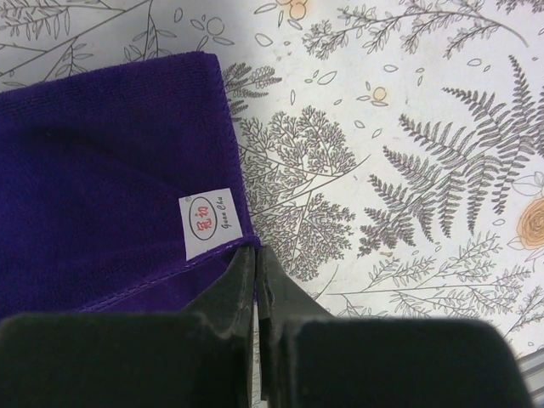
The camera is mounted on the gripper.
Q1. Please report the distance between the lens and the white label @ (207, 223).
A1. That's 0.160 m.

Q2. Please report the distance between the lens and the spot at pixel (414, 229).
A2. That's 0.242 m.

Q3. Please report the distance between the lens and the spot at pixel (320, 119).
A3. That's 0.203 m.

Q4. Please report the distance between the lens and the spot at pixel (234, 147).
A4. That's 0.182 m.

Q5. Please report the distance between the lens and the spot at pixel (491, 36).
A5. That's 0.209 m.

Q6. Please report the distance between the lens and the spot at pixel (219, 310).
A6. That's 0.081 m.

